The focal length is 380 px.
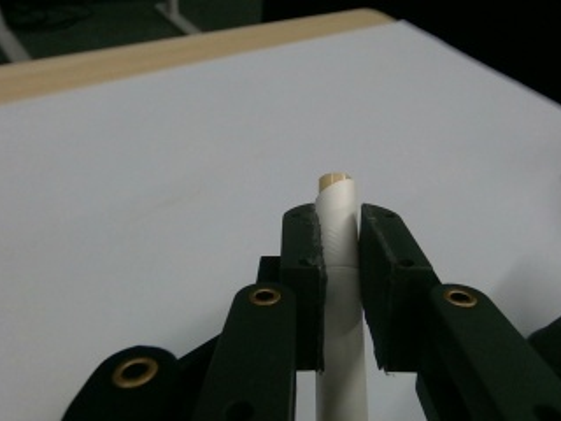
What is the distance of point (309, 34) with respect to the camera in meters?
0.494

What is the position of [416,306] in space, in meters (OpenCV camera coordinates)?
(0.026, 0.019, 0.072)

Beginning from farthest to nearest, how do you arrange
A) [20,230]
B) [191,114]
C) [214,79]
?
[214,79], [191,114], [20,230]

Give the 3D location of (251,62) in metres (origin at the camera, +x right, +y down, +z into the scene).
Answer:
(-0.028, -0.149, 0.385)

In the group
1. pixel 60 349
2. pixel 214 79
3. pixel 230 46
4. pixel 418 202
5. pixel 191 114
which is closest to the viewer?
pixel 60 349

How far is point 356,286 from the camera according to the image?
3.64 inches

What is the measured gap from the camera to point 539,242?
0.264 meters

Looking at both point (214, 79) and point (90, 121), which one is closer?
point (90, 121)

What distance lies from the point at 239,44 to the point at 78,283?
1.145 ft

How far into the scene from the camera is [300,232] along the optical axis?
0.293 ft

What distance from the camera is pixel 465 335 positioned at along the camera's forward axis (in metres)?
0.056

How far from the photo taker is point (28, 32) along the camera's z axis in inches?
69.33

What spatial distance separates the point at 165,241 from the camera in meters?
0.224

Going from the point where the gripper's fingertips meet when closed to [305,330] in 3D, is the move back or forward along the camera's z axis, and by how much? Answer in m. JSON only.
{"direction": "back", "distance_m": 0.035}

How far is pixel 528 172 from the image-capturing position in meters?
0.322

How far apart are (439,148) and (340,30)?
0.883 ft

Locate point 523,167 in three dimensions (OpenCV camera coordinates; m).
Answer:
(0.218, -0.039, 0.326)

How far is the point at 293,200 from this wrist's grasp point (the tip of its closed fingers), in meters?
0.148

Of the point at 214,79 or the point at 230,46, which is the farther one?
the point at 230,46

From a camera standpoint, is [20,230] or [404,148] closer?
[20,230]

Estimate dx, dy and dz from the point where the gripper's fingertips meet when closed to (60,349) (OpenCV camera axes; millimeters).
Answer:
(-115, 55, 64)

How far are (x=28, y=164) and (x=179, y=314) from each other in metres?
0.149

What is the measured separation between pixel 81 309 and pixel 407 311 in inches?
6.74

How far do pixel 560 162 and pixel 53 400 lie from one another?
1.375 ft

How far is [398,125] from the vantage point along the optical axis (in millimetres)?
344

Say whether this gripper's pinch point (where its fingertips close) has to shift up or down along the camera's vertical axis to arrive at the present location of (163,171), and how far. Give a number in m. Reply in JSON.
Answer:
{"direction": "up", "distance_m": 0.034}

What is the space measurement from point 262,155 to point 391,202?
0.335 ft
